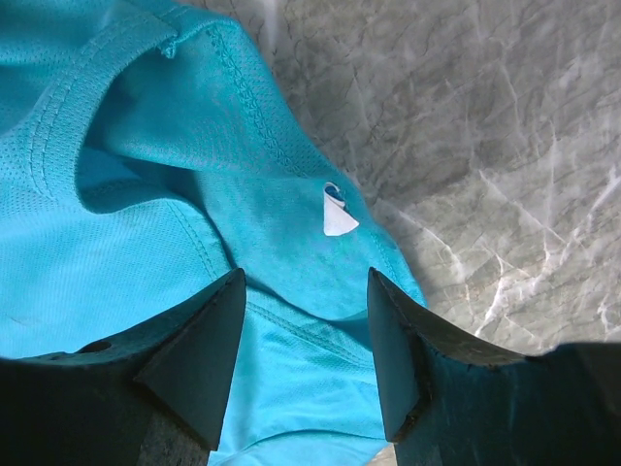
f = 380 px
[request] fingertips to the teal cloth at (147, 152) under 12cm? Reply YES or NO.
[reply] YES
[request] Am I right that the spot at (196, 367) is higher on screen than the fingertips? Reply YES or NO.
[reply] NO
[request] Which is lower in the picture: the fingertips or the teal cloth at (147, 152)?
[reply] the fingertips
